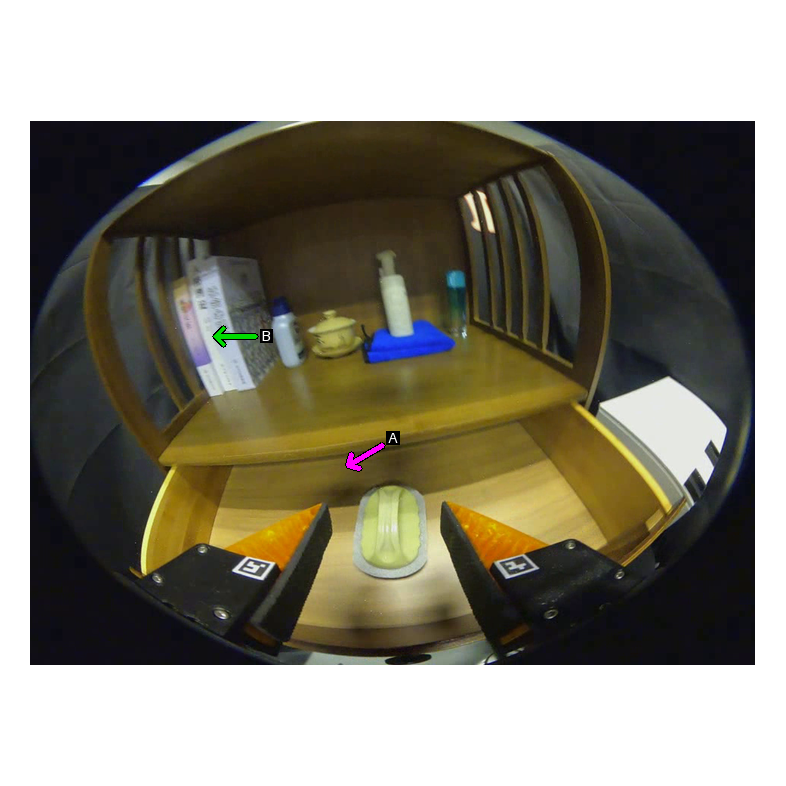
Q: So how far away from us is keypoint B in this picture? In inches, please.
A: 11.2 inches
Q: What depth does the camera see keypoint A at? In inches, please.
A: 12.6 inches
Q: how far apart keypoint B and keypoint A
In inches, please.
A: 11.4 inches
